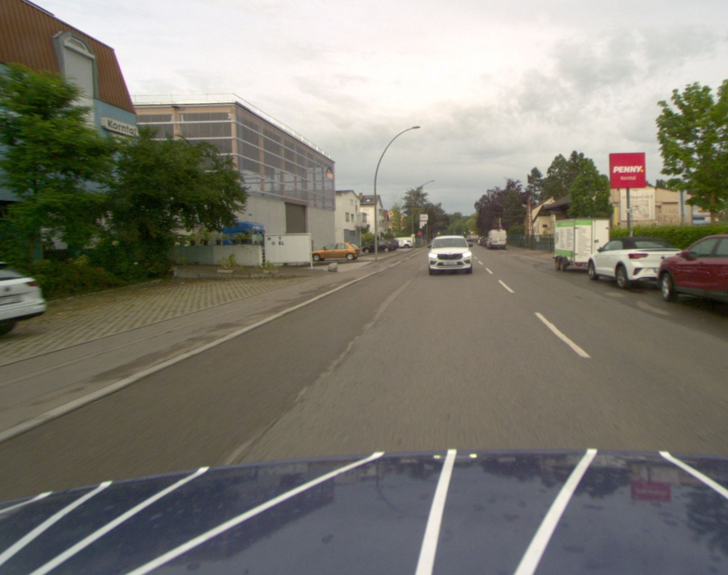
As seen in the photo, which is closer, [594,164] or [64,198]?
[64,198]

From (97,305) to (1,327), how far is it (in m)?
6.61

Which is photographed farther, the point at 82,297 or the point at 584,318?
the point at 82,297

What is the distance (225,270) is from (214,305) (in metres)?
7.70

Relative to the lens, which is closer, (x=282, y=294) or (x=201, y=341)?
(x=201, y=341)

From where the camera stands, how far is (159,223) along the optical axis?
19614 mm

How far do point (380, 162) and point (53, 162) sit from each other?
2040 cm

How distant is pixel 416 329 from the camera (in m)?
7.73

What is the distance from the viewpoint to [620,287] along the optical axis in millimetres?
10838

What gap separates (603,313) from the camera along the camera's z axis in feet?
26.4

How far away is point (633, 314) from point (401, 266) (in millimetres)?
18439

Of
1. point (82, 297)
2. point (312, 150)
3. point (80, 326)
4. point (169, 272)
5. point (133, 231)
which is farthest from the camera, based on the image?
point (312, 150)

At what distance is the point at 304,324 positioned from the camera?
911 centimetres

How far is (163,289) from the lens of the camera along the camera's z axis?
17677 millimetres

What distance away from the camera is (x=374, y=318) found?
9.12m

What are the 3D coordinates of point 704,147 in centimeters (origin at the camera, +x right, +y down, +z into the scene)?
(1246, -506, 1248)

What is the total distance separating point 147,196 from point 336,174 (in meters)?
40.6

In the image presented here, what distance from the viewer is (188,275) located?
66.2 ft

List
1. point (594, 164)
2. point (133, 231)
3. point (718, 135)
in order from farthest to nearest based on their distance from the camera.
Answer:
point (594, 164), point (133, 231), point (718, 135)

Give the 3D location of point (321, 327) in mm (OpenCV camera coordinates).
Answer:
(-725, 768, 8738)

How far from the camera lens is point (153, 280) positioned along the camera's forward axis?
19.7m

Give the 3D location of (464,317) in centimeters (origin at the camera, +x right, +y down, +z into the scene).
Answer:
(215, 62, 854)

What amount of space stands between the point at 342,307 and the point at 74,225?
10.1 m
